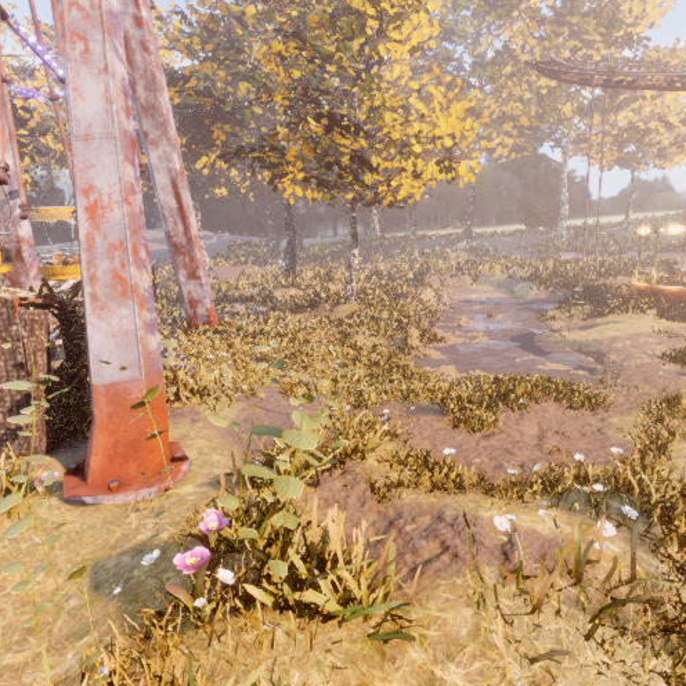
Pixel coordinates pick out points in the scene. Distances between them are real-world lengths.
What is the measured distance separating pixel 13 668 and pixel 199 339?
17260 mm

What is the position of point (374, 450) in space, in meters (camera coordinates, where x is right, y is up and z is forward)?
(0.66, -2.28, 9.73)

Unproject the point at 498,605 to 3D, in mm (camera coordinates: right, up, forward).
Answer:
(1912, -3219, 5748)

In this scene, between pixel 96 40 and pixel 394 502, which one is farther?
pixel 96 40

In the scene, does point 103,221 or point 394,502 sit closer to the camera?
point 394,502

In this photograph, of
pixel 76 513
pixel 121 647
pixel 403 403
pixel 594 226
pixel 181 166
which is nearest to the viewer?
pixel 121 647

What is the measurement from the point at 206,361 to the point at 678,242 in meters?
56.8

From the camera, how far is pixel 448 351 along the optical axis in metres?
21.3

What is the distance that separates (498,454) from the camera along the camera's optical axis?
10284mm

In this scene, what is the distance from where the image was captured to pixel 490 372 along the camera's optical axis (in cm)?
1798

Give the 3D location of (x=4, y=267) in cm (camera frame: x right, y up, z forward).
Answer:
(-887, 199, 1122)

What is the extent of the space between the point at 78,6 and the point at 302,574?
13891 mm

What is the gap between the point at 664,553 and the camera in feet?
21.5

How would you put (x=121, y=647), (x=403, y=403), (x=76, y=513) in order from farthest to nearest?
(x=403, y=403) → (x=76, y=513) → (x=121, y=647)

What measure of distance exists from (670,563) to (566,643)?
2.37 metres

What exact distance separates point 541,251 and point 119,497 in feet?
199

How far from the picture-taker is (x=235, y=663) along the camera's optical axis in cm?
473

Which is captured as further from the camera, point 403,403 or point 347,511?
point 403,403

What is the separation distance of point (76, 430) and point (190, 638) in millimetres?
8373

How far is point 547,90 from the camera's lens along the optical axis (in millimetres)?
55728

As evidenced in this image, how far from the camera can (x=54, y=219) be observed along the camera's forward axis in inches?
604

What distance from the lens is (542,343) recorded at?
2234 centimetres

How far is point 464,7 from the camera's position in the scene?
5569cm
